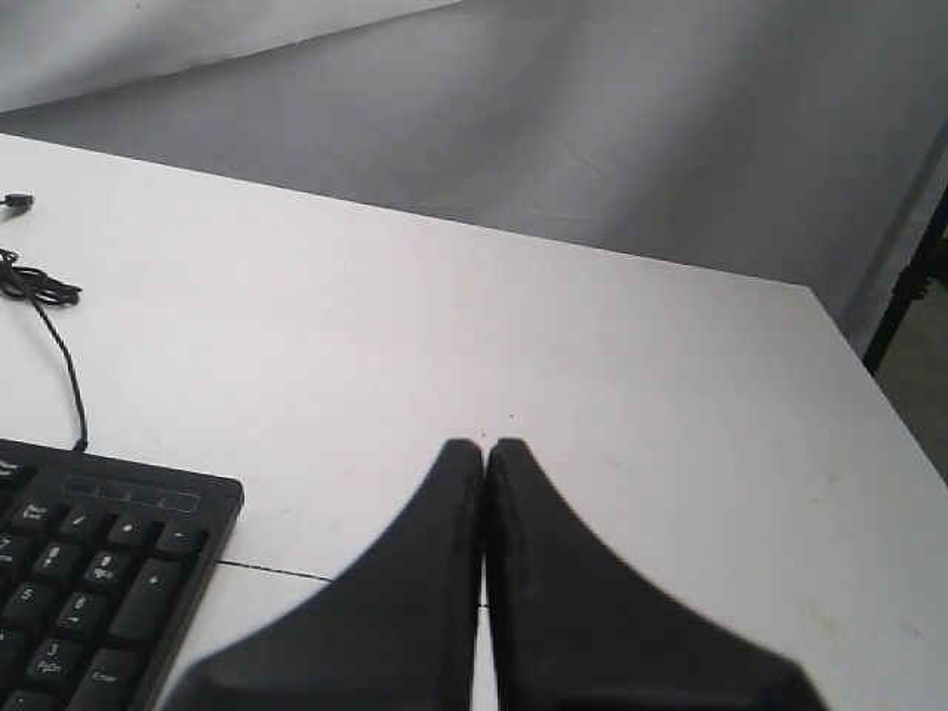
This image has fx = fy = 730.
Estimate the sideways and vertical offset of the keyboard at pixel (110,541) from the gripper's line of sight. 143 millimetres to the left / 108 millimetres down.
Robot self-check: advance 200 millimetres in gripper direction; still short of the keyboard at pixel (110,541)? No.
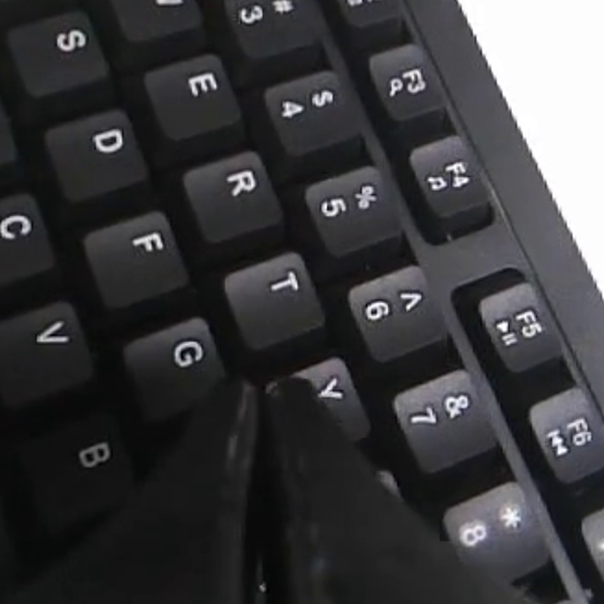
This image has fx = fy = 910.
Estimate the sideways and vertical offset of the keyboard at pixel (56,132) from the gripper's line of sight. 32 millimetres to the left / 37 millimetres up.
Robot self-check: advance 80 millimetres in gripper direction; still short of the keyboard at pixel (56,132)? No.
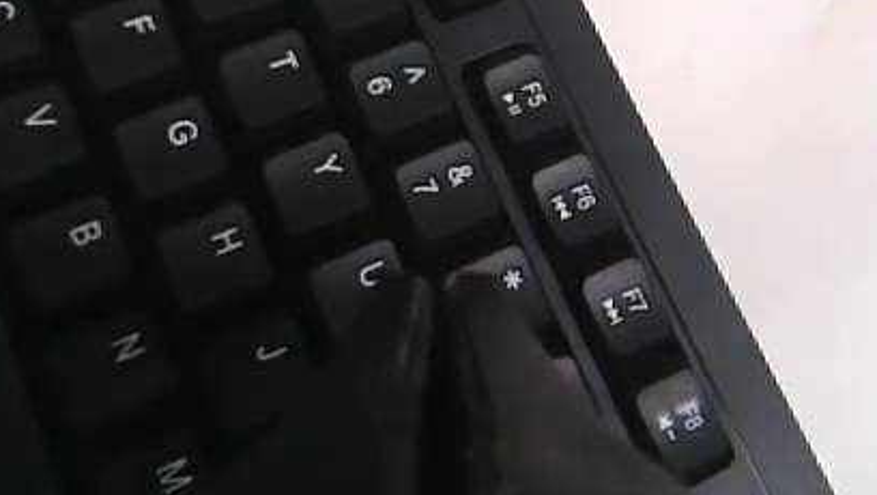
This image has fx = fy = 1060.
Estimate the sideways and vertical offset of the keyboard at pixel (160,22) from the gripper's line of sight. 43 millimetres to the left / 27 millimetres up.
Robot self-check: advance 100 millimetres in gripper direction; still short of the keyboard at pixel (160,22)? No.
